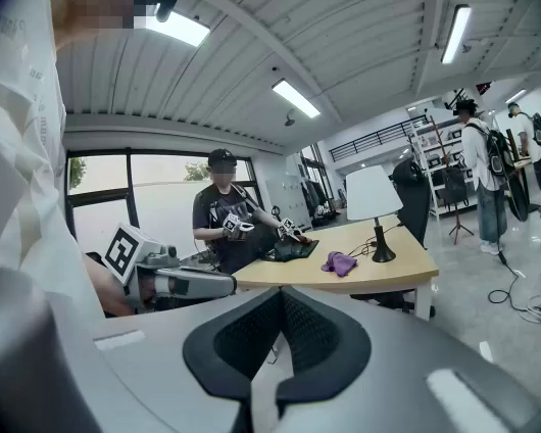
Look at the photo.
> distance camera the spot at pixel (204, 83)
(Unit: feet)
about 5.0 feet
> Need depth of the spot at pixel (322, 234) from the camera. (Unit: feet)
about 4.2 feet
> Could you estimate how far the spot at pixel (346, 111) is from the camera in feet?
about 9.5 feet
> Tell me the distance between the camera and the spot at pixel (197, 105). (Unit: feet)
about 6.2 feet
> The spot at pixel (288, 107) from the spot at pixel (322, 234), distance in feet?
about 8.3 feet
